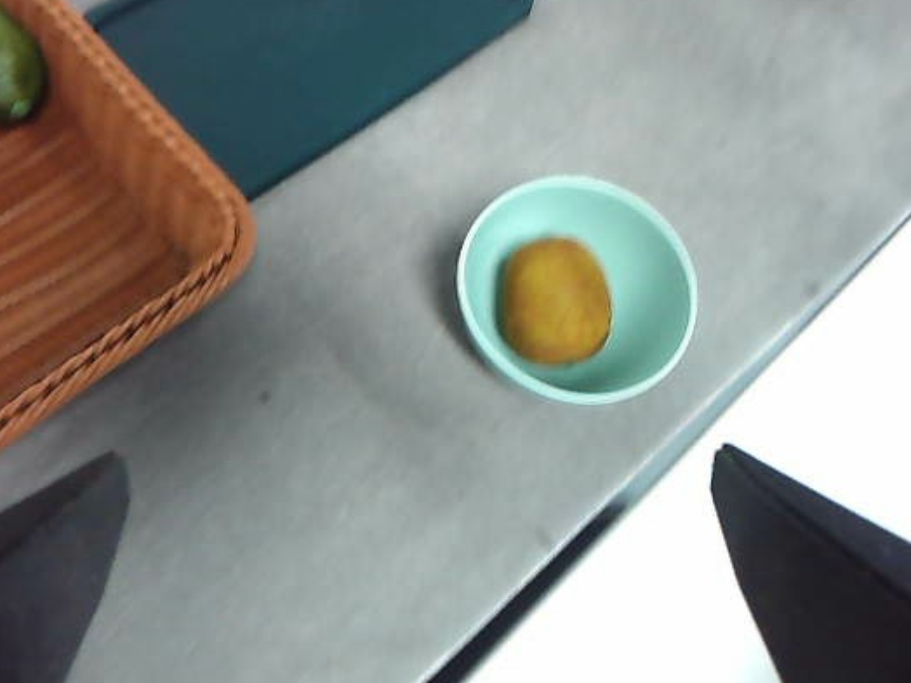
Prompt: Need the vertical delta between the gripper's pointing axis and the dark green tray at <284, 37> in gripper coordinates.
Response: Up 4.0 centimeters

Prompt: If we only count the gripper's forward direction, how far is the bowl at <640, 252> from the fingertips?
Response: 29.9 centimeters

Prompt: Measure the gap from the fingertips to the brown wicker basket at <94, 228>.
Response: 36.1 centimeters

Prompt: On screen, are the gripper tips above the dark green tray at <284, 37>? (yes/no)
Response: No

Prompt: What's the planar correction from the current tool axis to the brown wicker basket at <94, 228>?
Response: Left 18.0 centimeters, down 5.3 centimeters

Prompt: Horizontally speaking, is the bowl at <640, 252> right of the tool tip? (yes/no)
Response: Yes

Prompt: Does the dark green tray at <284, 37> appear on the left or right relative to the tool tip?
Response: Left

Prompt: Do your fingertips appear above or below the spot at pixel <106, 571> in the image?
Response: Above

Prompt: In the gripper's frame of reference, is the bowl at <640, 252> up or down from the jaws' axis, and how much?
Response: Down 6.4 centimeters

